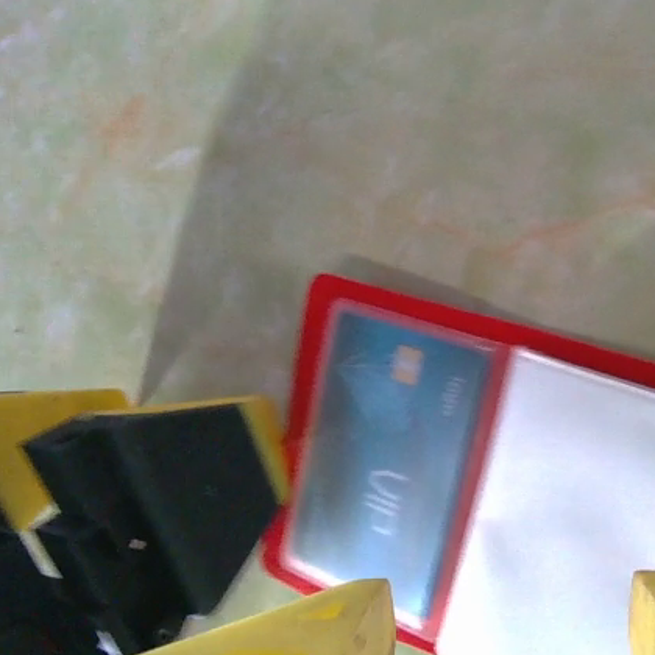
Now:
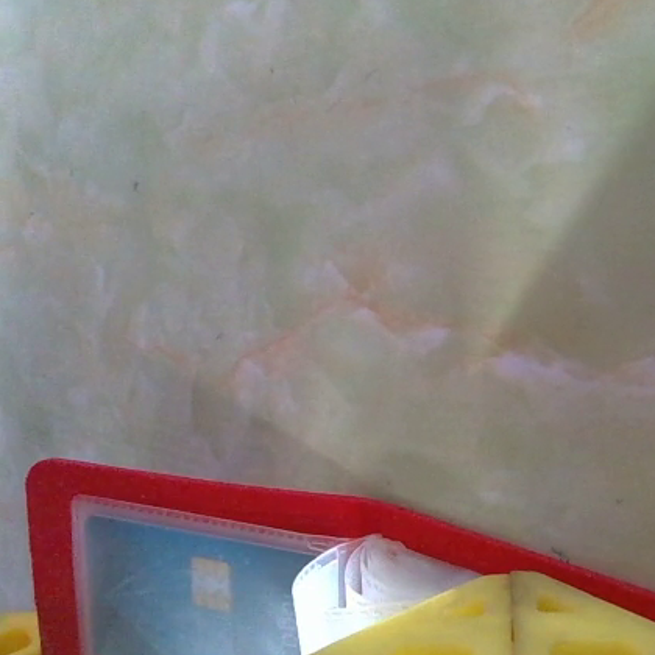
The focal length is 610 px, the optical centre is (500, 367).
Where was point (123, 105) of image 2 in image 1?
[455, 40]
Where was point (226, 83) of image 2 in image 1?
[563, 38]
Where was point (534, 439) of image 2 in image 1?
out of view
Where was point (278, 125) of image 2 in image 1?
[605, 74]
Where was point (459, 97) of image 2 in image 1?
out of view
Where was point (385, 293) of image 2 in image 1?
out of view
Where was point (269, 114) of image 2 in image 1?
[598, 65]
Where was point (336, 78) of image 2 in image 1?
out of view
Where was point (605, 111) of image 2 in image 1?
out of view
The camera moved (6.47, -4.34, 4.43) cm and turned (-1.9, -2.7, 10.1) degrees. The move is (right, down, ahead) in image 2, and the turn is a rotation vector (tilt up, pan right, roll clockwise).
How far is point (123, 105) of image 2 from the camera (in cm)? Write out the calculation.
In image 1: (455, 40)
Lens distortion: small
Corrected for the turn = (455, 40) rotated by (1.9, 2.7, -10.1) degrees = (424, 26)
Shift in x = 424 - 123 = 301 px
Pixels from centre = 424 - 500 = -76 px
Depth = (focal length * move right - pixels from centre * move ahead) / shift = (610 * 6.47 - (-76) * 4.43) / 301 = (3946.7 - (-336.68)) / 301 = 4283.38 / 301 = 14.2 cm
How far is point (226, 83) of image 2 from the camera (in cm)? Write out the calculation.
In image 1: (563, 38)
Lens distortion: small
Corrected for the turn = (563, 38) rotated by (1.9, 2.7, -10.1) degrees = (532, 1)
Shift in x = 532 - 226 = 306 px
Pixels from centre = 532 - 500 = 32 px
Depth = (focal length * move right - pixels from centre * move ahead) / shift = (610 * 6.47 - 32 * 4.43) / 306 = (3946.7 - 141.76) / 306 = 3804.94 / 306 = 12.4 cm
